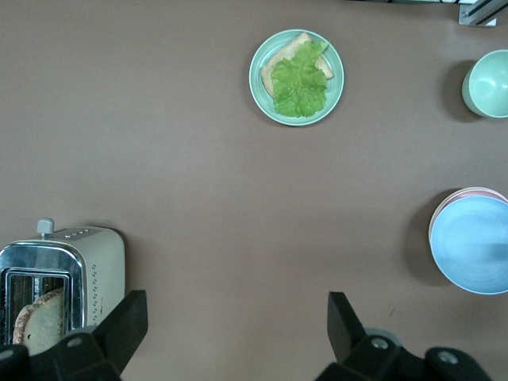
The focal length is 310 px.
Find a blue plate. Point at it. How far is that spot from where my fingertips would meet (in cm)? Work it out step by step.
Where the fingertips would meet: pixel (237, 310), depth ~ 16.4 cm
Blue plate: pixel (477, 246), depth ~ 66.9 cm
Ahead = object depth - fingertip depth = 66.9 - 16.4 = 50.5 cm
Right of the fingertips ~ 49.6 cm
Down from the fingertips ~ 5.3 cm
Straight-line distance = sqrt(ahead**2 + right**2 + down**2) = sqrt(50.5**2 + 49.6**2 + 5.3**2) = 71.0 cm
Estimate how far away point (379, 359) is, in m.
0.098
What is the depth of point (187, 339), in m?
0.684
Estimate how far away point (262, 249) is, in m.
0.679
